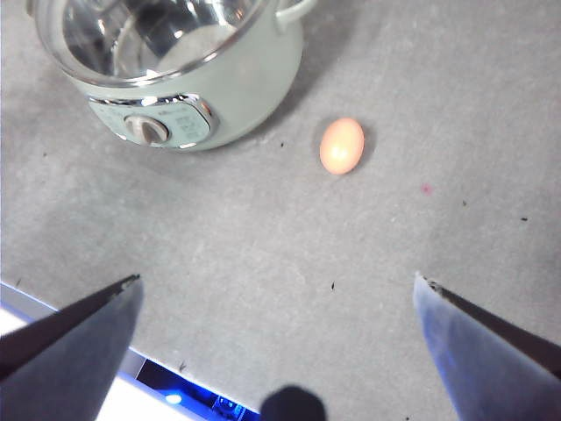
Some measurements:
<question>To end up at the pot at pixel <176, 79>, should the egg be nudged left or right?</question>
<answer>left</answer>
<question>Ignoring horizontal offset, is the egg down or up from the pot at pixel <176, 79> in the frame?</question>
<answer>down</answer>
